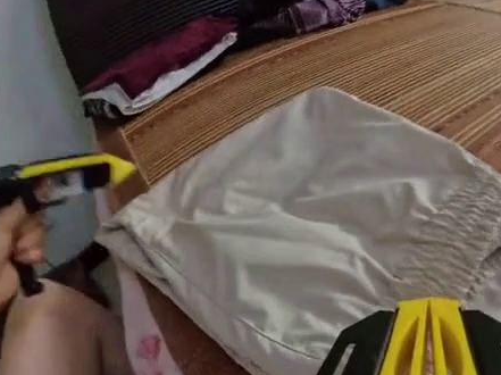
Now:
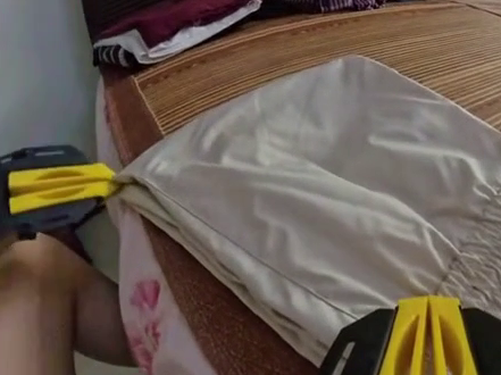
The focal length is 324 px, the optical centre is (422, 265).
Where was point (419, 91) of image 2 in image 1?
[377, 115]
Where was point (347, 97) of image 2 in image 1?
[315, 129]
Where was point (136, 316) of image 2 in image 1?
[144, 366]
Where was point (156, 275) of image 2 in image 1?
[154, 329]
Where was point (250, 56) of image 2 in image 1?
[228, 93]
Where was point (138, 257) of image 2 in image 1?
[137, 312]
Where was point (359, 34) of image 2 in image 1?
[334, 54]
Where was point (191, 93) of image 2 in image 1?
[174, 141]
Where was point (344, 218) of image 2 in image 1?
[312, 261]
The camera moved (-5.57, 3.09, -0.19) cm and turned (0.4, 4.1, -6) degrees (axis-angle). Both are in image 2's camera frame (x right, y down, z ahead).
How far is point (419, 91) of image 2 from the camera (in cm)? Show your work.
In image 1: (377, 115)
Lens distortion: too large to triangulate
Depth ≈ 41.7 cm
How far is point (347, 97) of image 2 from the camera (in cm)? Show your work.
In image 1: (315, 129)
Lens distortion: too large to triangulate
Depth ≈ 41.8 cm
